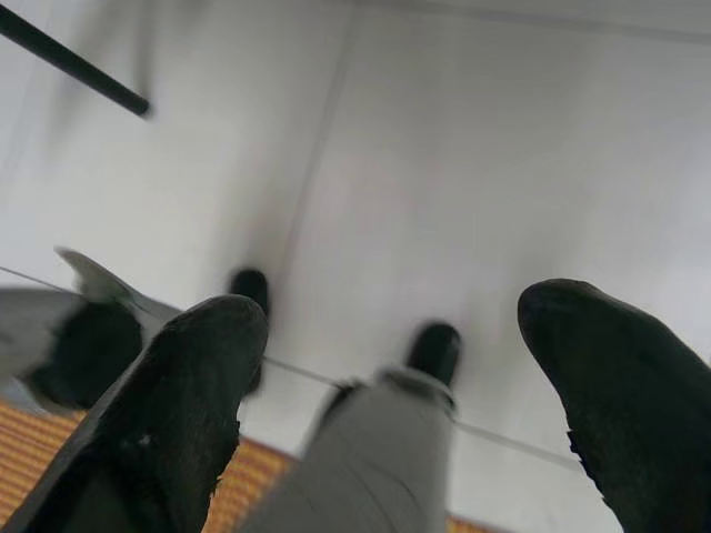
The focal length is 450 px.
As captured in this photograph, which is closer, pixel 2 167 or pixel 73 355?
pixel 73 355

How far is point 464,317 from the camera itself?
58.0 cm

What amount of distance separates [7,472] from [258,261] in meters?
0.56

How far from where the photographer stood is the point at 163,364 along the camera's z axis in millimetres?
68

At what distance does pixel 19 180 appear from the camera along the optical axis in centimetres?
79.8

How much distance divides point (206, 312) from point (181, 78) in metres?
0.80

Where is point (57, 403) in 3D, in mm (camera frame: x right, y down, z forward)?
(-204, 101, 304)

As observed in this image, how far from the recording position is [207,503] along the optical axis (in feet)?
0.24

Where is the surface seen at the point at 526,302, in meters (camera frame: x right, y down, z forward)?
(0.039, 0.011, 0.103)

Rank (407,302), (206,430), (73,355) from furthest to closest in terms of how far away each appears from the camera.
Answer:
(407,302), (73,355), (206,430)

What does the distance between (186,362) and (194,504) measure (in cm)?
2.2

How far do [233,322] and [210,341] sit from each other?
0.038ft

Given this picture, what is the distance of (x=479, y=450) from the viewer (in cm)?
55.4

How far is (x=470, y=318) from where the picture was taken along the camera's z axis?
0.58 metres

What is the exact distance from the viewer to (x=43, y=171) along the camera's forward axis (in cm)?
78.9

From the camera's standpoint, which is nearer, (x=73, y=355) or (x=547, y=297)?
(x=547, y=297)

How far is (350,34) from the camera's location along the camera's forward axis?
704 mm

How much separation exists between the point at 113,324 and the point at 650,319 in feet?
1.17

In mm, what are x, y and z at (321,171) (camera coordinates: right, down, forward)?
(-50, -124, 659)

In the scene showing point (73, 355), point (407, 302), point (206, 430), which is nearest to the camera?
point (206, 430)

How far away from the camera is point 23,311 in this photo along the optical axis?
305 millimetres

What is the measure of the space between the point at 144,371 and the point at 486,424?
0.56m

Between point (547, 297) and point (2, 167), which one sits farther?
point (2, 167)
